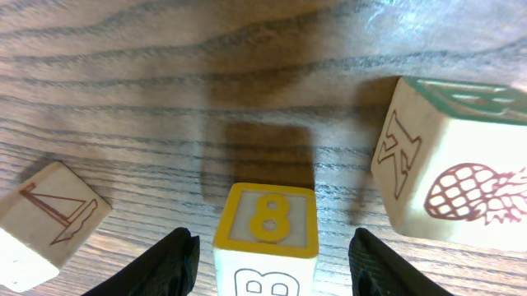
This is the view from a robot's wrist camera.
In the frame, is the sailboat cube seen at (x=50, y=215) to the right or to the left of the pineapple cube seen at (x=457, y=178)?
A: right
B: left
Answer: B: left
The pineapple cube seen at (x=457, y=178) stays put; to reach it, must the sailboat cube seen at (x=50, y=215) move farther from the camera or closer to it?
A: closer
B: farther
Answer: A: closer
